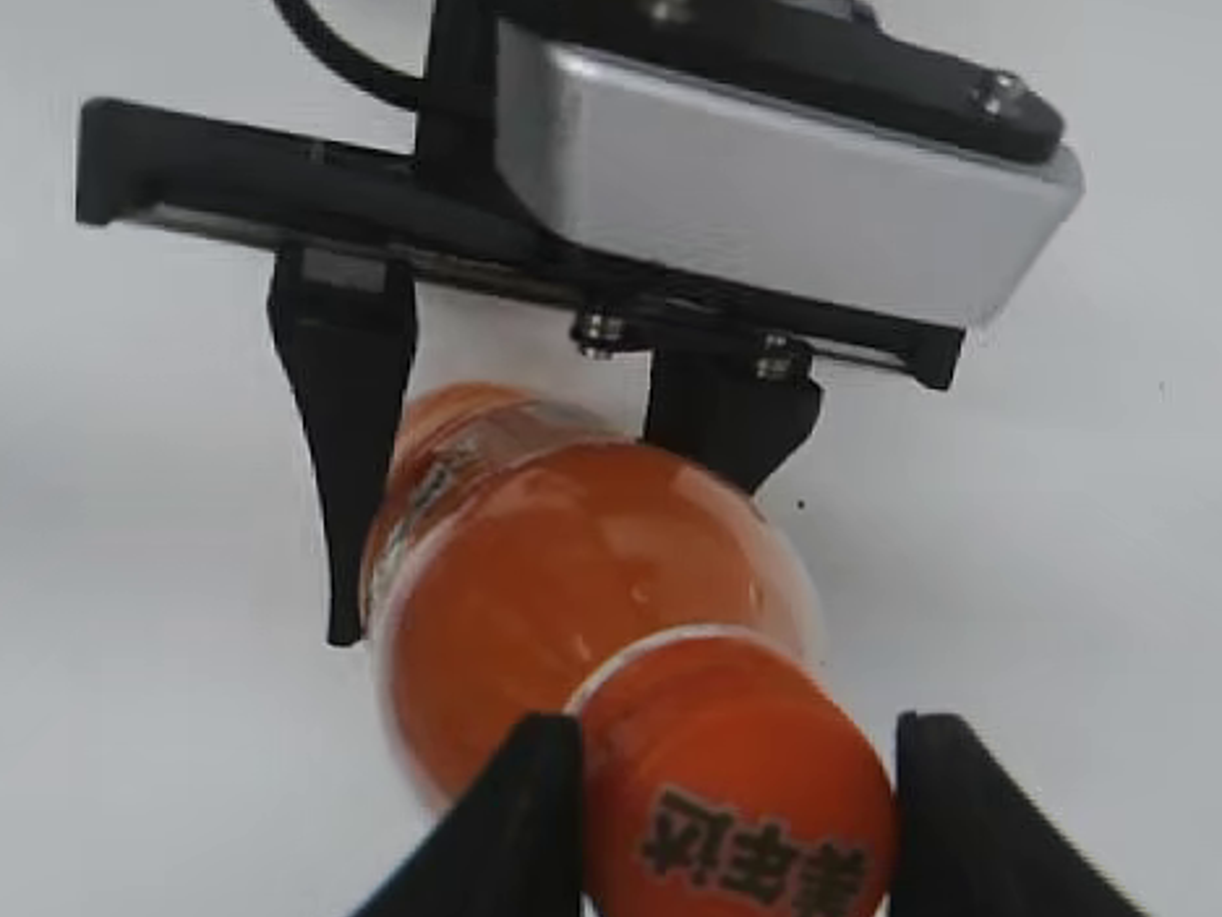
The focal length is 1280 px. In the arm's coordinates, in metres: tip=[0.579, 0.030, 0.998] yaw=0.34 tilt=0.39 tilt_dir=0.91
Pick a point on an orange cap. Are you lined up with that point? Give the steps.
Orange cap: pixel (737, 858)
Going straight down, the gripper lands at: (743, 819)
Gap right in the image ≈ -0.003 m
Gap up in the image ≈ 0.000 m
Image right, in the arm's axes = (cos(yaw), sin(yaw)) = (cos(0.34), sin(0.34)) = (0.943, 0.333)
Image up, in the arm's axes = (-sin(yaw), cos(yaw)) = (-0.333, 0.943)
Move = gap right × image right + gap up × image up = -0.003 × (0.943, 0.333) + 0.000 × (-0.333, 0.943) = (-0.003, -0.001) m
New position = tip + move = (0.579, 0.030) + (-0.003, -0.001) = (0.576, 0.029) m
Distance to move = √((-0.003)² + (-0.001)²) = 0.003 m
Lined up (within 0.02 m)? 0.003 < 0.02, so yes
